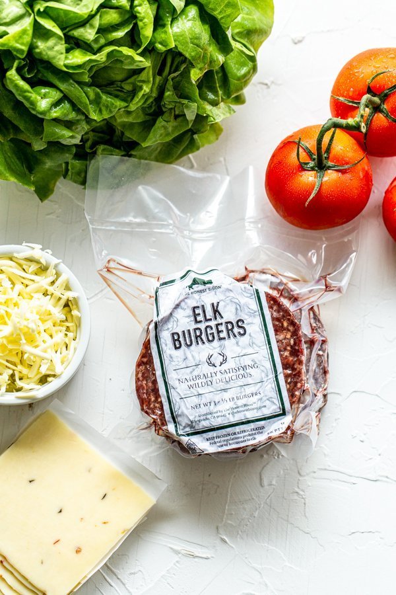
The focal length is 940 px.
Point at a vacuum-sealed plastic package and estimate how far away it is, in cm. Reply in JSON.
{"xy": [218, 304], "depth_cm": 59.9}
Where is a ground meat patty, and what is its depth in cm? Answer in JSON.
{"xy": [286, 353], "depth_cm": 59.7}
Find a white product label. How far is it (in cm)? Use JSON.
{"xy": [218, 363], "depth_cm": 59.5}
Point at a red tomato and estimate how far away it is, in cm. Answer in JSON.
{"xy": [332, 186], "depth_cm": 59.1}
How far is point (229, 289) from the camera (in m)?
0.600
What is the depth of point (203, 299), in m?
0.599
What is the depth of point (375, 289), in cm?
64.6
